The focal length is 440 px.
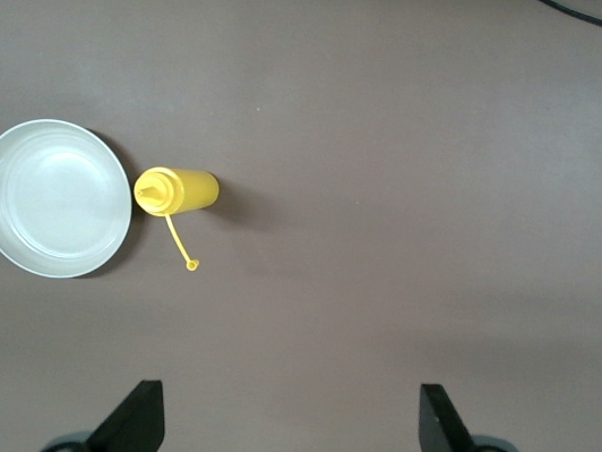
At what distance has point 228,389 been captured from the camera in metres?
0.60

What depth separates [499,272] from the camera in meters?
0.54

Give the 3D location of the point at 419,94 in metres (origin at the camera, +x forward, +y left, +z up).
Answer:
(0.530, -0.145, 0.160)

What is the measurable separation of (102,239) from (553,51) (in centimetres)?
61.4

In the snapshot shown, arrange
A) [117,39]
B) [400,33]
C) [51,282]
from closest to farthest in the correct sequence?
[400,33] → [117,39] → [51,282]

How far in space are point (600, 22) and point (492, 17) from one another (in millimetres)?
124

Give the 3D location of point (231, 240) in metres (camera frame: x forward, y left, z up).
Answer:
(0.578, 0.090, -0.019)

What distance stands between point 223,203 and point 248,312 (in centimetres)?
14.7

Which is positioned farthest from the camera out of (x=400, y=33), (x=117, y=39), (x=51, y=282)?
(x=51, y=282)

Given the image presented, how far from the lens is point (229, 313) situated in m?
0.59

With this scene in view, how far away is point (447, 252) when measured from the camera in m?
0.55

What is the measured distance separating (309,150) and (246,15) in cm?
18.0

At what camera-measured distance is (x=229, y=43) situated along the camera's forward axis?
21.55 inches

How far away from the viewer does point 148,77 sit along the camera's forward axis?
0.56 m

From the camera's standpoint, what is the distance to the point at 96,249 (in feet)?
1.94

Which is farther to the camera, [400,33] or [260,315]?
[260,315]

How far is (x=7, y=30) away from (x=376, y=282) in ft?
1.86

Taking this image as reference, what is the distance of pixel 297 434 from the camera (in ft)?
1.97

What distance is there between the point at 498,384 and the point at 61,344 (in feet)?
1.97

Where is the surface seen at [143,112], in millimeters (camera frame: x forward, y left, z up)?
(570, 201, 144)

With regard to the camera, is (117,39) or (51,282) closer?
(117,39)

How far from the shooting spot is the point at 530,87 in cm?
51.5
